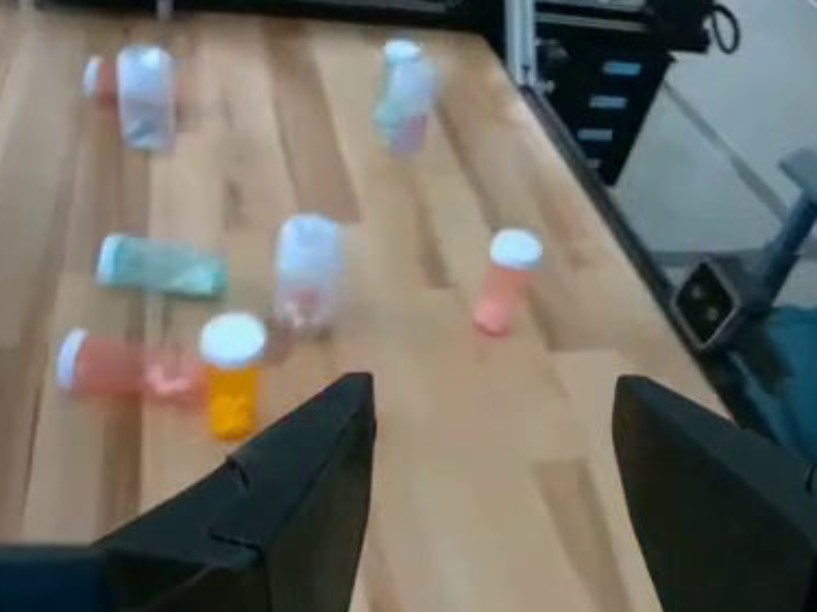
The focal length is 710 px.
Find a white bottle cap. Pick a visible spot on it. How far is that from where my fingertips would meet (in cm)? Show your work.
Where the fingertips would meet: pixel (508, 410), depth ≈ 11.0 cm
White bottle cap: pixel (232, 334), depth ≈ 29.3 cm
Forward = object depth − fingertip depth = 29.3 − 11.0 = 18.3 cm
Right of the fingertips ≈ -9.7 cm
Down from the fingertips ≈ 0.1 cm
Straight-line distance = √(forward² + right² + down²) = √(18.3² + (-9.7)² + 0.1²) = 20.7 cm
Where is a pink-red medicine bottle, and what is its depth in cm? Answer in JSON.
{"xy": [517, 249], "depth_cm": 37.3}
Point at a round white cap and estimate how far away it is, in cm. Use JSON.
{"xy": [72, 343], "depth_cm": 32.4}
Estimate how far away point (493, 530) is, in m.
0.326
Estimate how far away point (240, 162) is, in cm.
48.3
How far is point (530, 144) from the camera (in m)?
0.581
